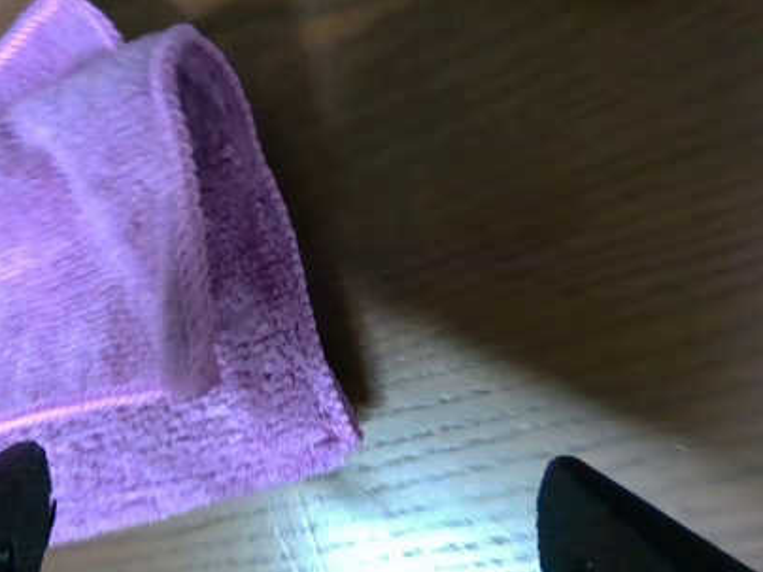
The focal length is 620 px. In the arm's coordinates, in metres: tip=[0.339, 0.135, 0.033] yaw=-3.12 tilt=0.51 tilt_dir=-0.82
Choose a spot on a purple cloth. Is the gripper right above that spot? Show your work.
Purple cloth: pixel (31, 287)
Spot straight below the gripper: (356, 429)
Gap right in the picture ≈ -0.075 m
Gap up in the picture ≈ 0.030 m
Picture right, in the arm's axes = (cos(yaw), sin(yaw)) = (cos(-3.12), sin(-3.12)) = (-1.000, -0.022)
Picture up, in the arm's axes = (-sin(yaw), cos(yaw)) = (0.022, -1.000)
Move = gap right * picture right + gap up * picture up = -0.075 * (-1.000, -0.022) + 0.030 * (0.022, -1.000) = (0.076, -0.028) m
Goal = tip + move = (0.339, 0.135) + (0.076, -0.028) = (0.415, 0.107) m
Distance to move = sqrt(0.076^2 + (-0.028)^2) = 0.081 m
Lined up (within 0.02 m)? 0.081 >= 0.02, so no
